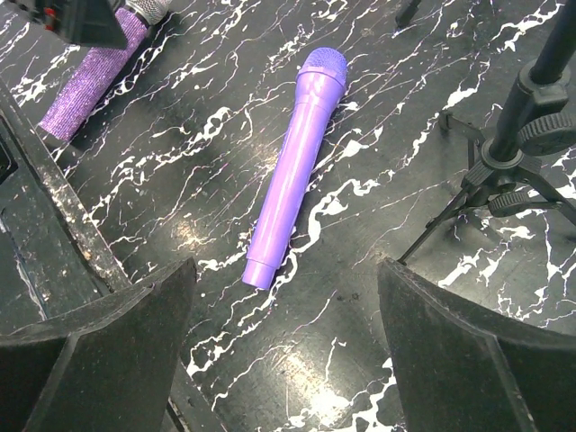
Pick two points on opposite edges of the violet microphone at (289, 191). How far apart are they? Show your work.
True size ~ 23.0 cm
Edges: (263, 288), (330, 48)
Size in the image = sqrt((330 - 263)**2 + (288 - 48)**2) = 249 px
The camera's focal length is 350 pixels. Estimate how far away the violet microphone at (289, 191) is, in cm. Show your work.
Distance = focal length * true size / size in the image = 350 * 23.0 / 249 = 32.3 cm
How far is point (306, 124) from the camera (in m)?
0.321
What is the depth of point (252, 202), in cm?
35.2
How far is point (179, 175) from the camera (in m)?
0.388
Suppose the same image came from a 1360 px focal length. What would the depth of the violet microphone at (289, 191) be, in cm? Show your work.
Distance = focal length * true size / size in the image = 1360 * 23.0 / 249 = 125.6 cm
